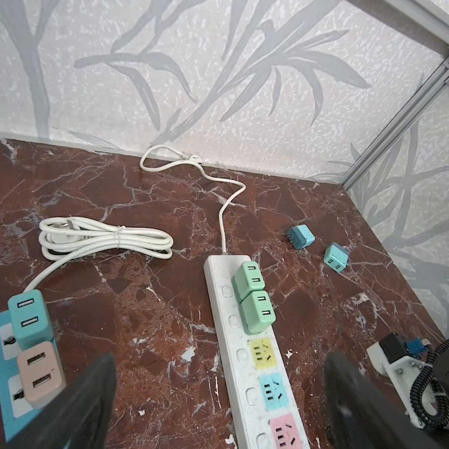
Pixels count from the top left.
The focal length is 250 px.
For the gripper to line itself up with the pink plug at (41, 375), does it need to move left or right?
Left.

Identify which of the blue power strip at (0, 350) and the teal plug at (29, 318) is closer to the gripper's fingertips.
The teal plug.

